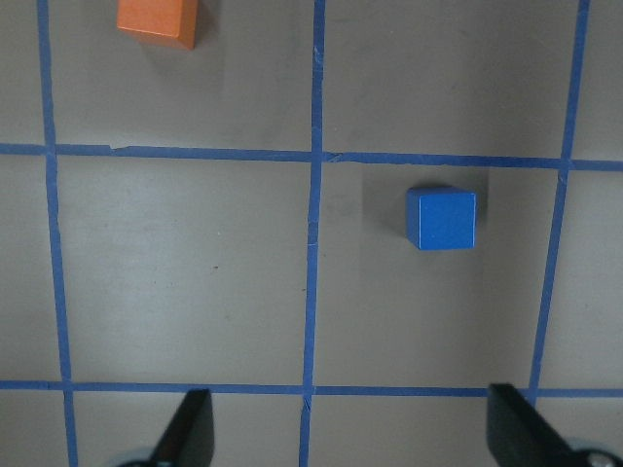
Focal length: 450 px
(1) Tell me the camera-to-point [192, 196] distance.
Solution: approx. 16.8 in
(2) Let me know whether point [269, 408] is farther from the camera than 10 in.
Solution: yes
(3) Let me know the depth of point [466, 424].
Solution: approx. 19.0 in
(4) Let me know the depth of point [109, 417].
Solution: approx. 18.4 in
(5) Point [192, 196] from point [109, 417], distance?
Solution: approx. 9.9 in
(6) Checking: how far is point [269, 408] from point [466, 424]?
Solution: approx. 8.4 in
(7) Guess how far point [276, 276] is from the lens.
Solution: approx. 17.5 in
